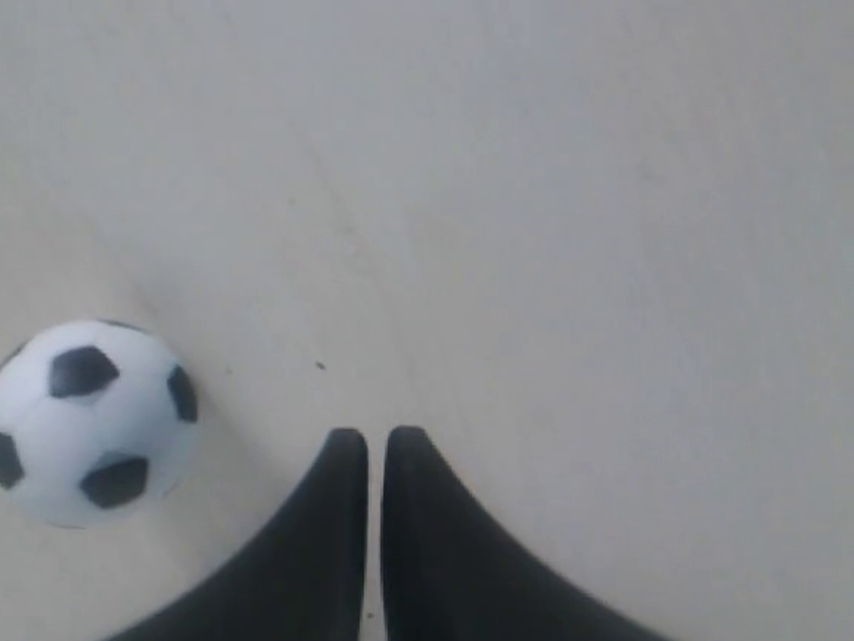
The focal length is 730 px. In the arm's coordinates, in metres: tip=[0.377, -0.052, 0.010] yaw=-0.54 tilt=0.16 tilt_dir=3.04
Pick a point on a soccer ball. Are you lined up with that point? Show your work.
Soccer ball: pixel (89, 422)
Spot straight below the gripper: (406, 422)
Gap right in the image ≈ -0.047 m
Gap up in the image ≈ 0.016 m
Image right, in the arm's axes = (cos(yaw), sin(yaw)) = (cos(-0.54), sin(-0.54)) = (0.858, -0.514)
Image up, in the arm's axes = (-sin(yaw), cos(yaw)) = (0.514, 0.858)
Move = gap right × image right + gap up × image up = -0.047 × (0.858, -0.514) + 0.016 × (0.514, 0.858) = (-0.032, 0.038) m
Goal = tip + move = (0.377, -0.052) + (-0.032, 0.038) = (0.345, -0.014) m
Length of the move = √((-0.032)² + 0.038²) = 0.050 m
Lined up (within 0.02 m)? 0.050 ≥ 0.02, so no
